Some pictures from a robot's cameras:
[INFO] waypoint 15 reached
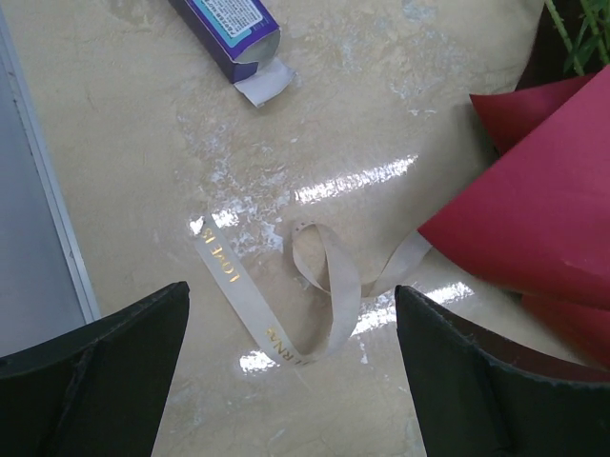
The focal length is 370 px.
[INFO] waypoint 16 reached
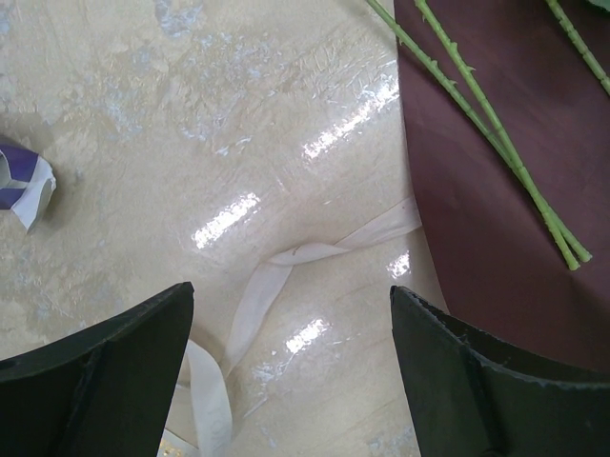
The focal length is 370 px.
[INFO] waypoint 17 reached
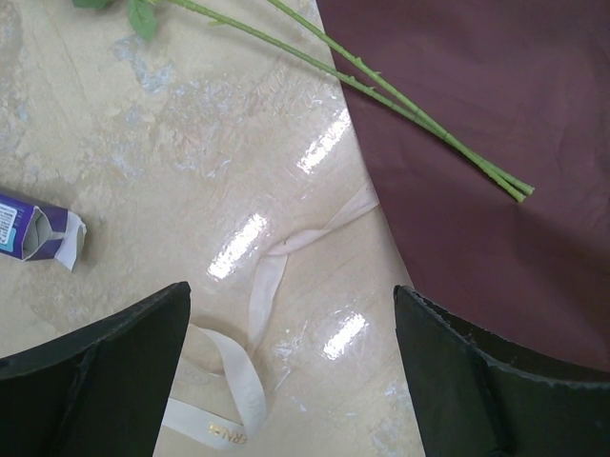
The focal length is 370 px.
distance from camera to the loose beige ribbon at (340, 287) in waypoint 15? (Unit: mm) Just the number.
301

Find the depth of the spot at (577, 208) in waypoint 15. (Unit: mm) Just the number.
227

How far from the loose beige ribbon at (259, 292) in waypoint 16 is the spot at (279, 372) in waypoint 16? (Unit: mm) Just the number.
65

